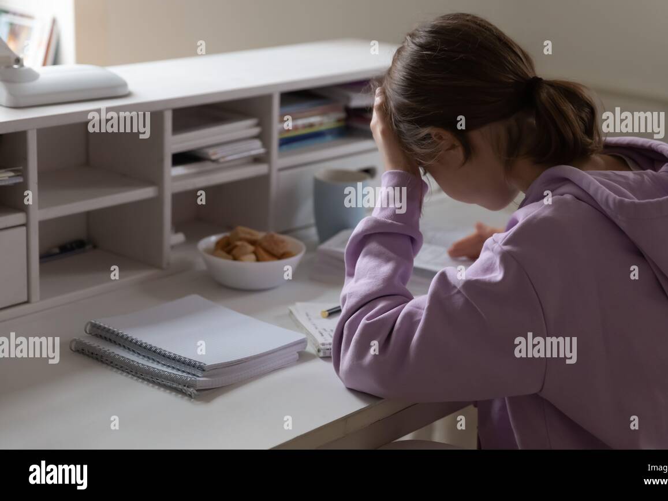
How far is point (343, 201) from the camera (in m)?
1.73
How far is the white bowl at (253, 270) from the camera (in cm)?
149.1
